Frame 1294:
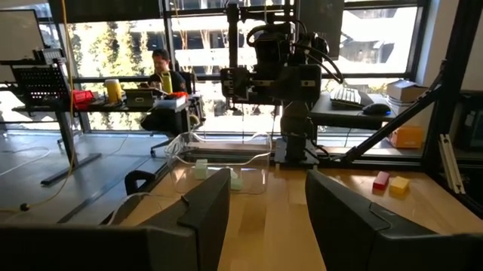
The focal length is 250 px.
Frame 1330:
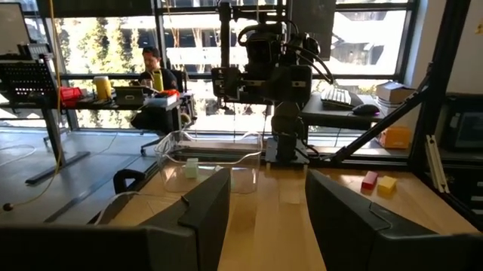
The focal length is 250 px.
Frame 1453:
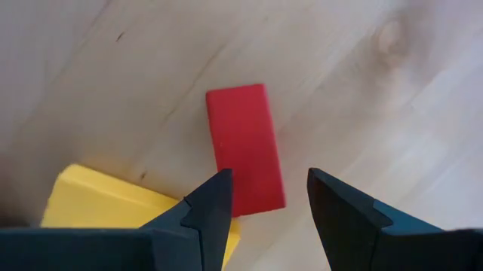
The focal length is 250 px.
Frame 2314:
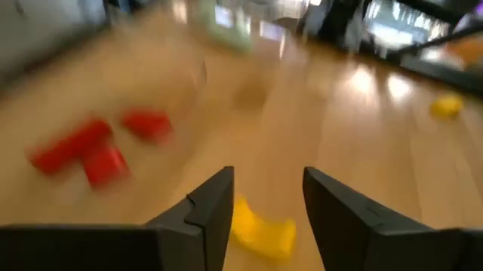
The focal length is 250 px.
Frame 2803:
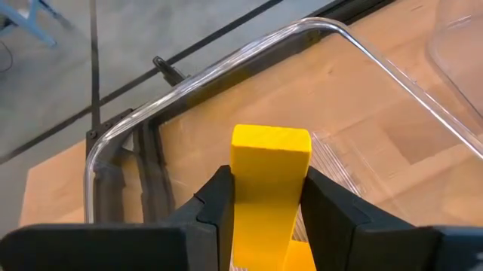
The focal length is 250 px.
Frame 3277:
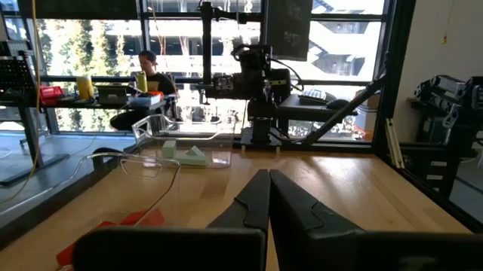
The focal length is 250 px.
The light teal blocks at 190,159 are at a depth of 2.1 feet.
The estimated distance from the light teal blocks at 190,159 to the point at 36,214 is 1.1 feet.
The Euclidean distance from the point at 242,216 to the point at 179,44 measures 11.6 feet.
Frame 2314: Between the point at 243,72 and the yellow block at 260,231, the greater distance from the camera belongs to the point at 243,72.
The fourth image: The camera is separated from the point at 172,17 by 1.7 feet.
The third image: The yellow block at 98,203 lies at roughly 0.4 feet from the camera.
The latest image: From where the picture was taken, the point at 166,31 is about 10.5 feet away.
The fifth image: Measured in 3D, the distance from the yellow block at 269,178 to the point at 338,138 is 0.4 feet.
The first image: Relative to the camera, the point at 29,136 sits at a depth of 12.0 feet.
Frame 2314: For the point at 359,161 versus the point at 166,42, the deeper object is the point at 166,42.
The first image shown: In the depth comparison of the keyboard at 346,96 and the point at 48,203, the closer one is the keyboard at 346,96.
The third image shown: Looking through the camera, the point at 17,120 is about 0.4 feet away.
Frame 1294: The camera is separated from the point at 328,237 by 0.3 feet.
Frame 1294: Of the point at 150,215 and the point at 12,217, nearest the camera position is the point at 150,215.
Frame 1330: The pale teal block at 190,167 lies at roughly 2.2 feet from the camera.
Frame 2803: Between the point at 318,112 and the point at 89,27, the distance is 8.5 feet.
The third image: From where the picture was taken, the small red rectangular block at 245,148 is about 0.4 feet away.
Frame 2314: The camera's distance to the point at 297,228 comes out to 0.9 feet.
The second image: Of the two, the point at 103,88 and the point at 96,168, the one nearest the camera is the point at 103,88.
